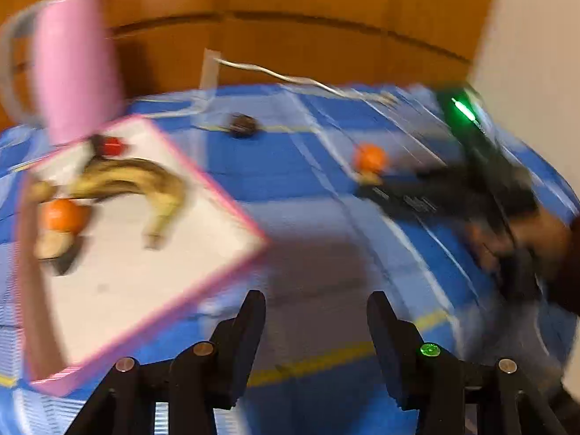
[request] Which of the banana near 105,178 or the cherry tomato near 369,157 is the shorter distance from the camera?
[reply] the banana
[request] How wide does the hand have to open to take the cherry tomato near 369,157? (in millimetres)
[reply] approximately 39 millimetres
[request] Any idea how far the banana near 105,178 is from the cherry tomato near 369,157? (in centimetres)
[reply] approximately 27.5 centimetres
